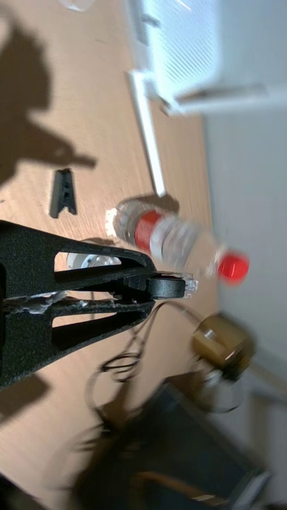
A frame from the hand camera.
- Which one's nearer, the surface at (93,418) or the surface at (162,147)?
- the surface at (162,147)
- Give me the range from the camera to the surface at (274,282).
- ~58.3 cm
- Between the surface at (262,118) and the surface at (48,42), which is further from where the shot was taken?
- the surface at (262,118)
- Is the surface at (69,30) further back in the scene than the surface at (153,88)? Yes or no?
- no
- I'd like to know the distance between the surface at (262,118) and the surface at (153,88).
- ~16.2 cm
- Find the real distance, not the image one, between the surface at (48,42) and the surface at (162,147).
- ~21.6 cm
